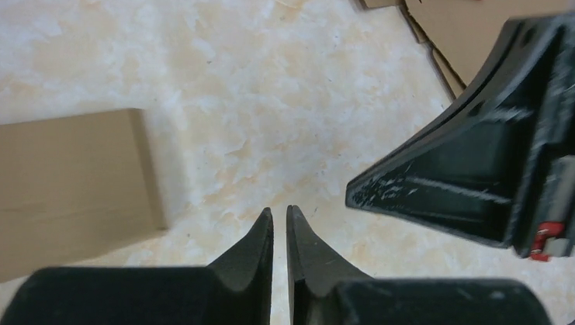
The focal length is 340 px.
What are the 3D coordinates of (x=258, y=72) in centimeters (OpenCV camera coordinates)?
(-2.9, -9.1, 34.1)

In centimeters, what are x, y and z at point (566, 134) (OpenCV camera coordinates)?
(11.2, -1.1, 13.6)

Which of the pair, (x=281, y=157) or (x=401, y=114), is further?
(x=401, y=114)

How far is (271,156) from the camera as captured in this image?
0.33 m

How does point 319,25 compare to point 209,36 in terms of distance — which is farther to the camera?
point 319,25

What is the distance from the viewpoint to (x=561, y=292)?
16.61 inches

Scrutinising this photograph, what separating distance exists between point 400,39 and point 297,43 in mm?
142

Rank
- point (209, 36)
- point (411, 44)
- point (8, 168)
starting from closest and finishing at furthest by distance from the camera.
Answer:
point (8, 168) → point (209, 36) → point (411, 44)

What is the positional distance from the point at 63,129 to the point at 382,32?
35.6 centimetres

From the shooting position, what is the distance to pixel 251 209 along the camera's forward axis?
1.010 ft

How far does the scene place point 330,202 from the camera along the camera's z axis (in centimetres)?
33.7

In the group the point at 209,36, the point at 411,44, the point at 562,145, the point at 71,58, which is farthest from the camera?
the point at 411,44

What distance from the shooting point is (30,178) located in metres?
0.22

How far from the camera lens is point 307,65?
364mm

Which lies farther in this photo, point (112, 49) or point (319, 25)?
point (319, 25)

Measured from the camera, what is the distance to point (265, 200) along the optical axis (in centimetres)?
31.4

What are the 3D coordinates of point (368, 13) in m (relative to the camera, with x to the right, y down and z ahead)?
(0.099, -0.181, 0.412)

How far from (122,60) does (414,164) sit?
26.3 cm

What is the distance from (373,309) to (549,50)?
146 mm

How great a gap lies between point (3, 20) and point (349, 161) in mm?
331

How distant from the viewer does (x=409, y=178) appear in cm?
17.3

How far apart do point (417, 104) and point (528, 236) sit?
288mm

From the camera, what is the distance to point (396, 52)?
16.28 inches
